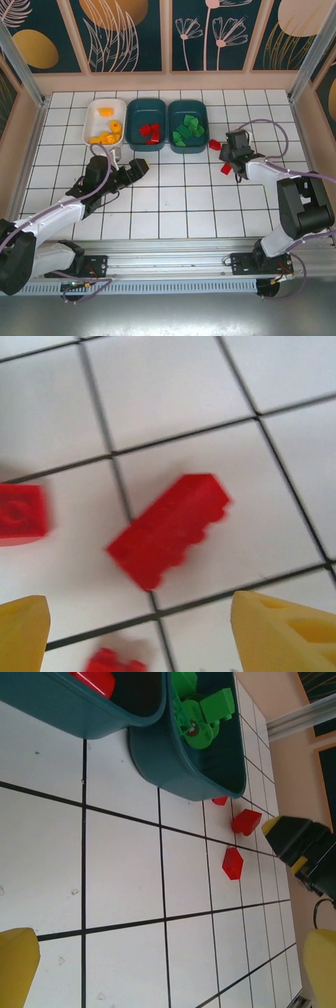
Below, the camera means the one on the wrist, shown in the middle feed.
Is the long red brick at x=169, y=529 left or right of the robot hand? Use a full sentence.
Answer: With respect to the fingers, the long red brick at x=169, y=529 is located on the right.
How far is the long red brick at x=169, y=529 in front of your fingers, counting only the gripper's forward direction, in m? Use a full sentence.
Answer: Counting only the direction the gripper points, the long red brick at x=169, y=529 is ahead of the jaw tips by 0.049 m.
